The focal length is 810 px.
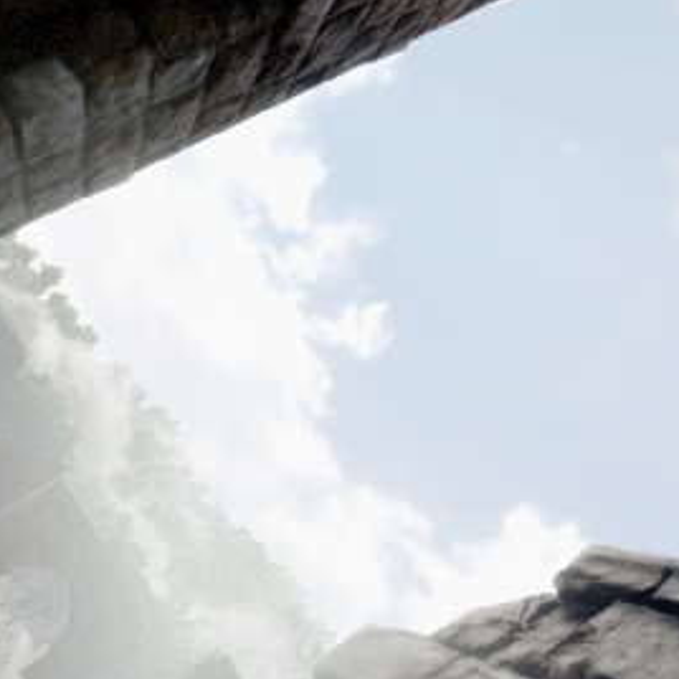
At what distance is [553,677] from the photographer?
12.7ft

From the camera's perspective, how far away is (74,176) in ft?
14.3

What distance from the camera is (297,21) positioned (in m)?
4.26

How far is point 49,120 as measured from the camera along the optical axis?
3544 mm

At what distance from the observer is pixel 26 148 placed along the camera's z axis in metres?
3.64

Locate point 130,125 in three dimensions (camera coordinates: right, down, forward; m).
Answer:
(-1.10, -1.07, 4.21)

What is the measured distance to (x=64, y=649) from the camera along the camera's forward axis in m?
29.8

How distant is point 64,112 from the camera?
11.7 ft

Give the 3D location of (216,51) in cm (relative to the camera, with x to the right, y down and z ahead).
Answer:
(-63, -136, 408)

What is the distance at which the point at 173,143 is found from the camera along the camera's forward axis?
483 cm

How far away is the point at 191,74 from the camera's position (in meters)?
4.13
